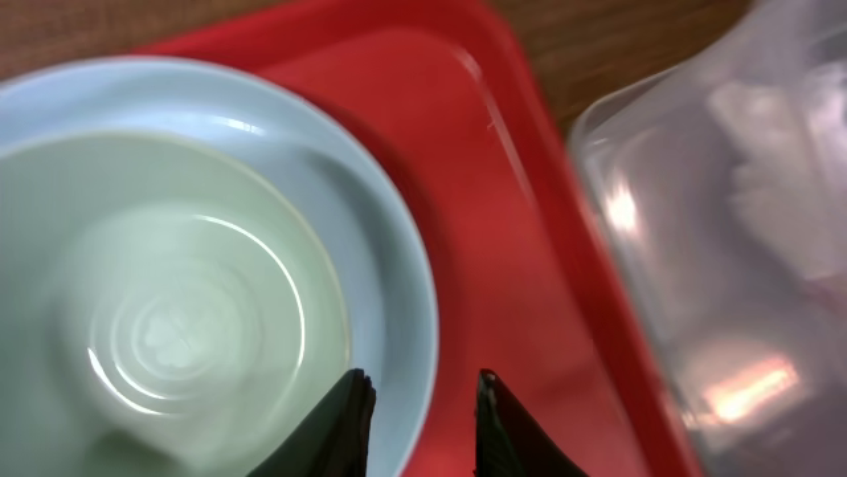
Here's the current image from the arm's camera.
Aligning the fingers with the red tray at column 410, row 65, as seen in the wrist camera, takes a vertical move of 5.9 cm up.
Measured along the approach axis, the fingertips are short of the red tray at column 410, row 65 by 12.0 cm.
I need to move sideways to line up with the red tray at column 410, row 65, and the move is 0.5 cm to the left.
